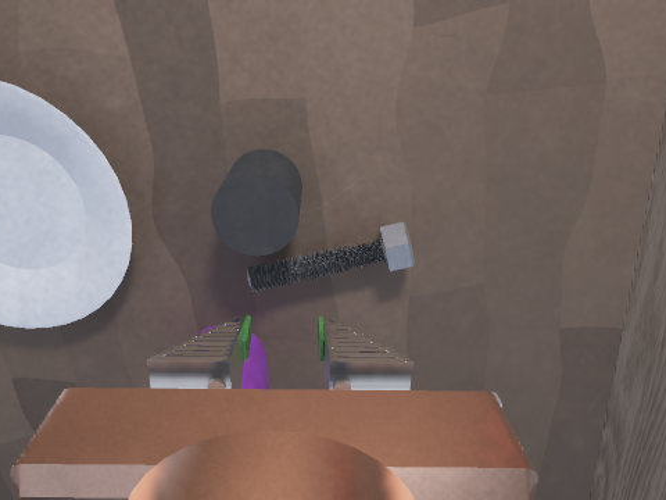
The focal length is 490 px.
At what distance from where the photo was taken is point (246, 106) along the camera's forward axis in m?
0.26

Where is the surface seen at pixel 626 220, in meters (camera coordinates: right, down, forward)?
(0.165, -0.017, 0.288)

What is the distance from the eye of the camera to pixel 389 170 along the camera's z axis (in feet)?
0.89

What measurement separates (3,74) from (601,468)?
1782 mm

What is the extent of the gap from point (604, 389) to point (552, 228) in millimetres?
131

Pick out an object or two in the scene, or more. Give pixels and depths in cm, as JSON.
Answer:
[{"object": "bolt", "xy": [337, 260], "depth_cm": 27.4}, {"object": "cylinder", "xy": [258, 203], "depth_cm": 23.0}, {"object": "plate", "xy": [9, 171], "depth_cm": 26.2}]

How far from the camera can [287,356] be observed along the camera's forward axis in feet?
1.07

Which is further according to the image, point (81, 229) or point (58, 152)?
point (81, 229)

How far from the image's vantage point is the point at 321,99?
25.4 centimetres

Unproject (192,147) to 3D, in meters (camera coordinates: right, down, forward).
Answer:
(-0.077, -0.056, 0.263)

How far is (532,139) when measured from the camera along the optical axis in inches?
10.50

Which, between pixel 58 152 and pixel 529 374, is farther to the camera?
pixel 529 374

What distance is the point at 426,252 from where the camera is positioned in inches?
11.59

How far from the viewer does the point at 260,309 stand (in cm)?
30.9

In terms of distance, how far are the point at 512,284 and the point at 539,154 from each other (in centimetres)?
7.9

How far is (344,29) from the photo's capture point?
24.0 cm

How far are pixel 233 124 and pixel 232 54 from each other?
0.113 feet

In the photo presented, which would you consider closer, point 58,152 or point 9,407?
point 58,152
